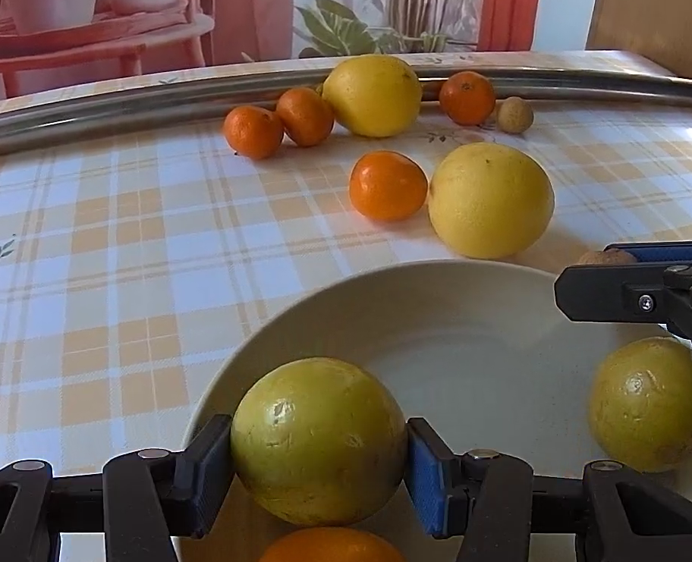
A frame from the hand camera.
The z-distance from the camera to the plate at (x=477, y=312) is 224 mm.
The photo places the yellow-green fruit at (x=318, y=440) at a depth of 124 mm.
Measured from the camera, the farther of the spot at (x=318, y=193) and the spot at (x=191, y=292) is the spot at (x=318, y=193).
Looking at the spot at (x=3, y=301) and the spot at (x=401, y=235), what sits nearer the lens is the spot at (x=3, y=301).
Of the spot at (x=331, y=388) and the spot at (x=26, y=161), the shallower in depth is the spot at (x=331, y=388).
